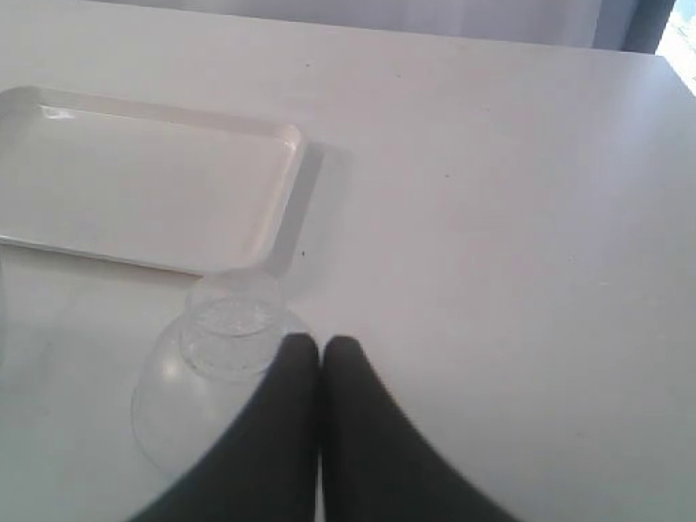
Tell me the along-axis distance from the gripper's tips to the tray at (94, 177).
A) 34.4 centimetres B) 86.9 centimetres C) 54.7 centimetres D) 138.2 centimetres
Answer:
A)
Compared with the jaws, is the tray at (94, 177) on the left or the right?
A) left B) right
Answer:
A)
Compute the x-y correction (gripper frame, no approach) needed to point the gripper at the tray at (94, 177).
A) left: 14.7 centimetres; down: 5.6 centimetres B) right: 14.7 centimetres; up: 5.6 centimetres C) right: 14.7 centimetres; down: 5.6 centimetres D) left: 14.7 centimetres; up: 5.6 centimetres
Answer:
A)
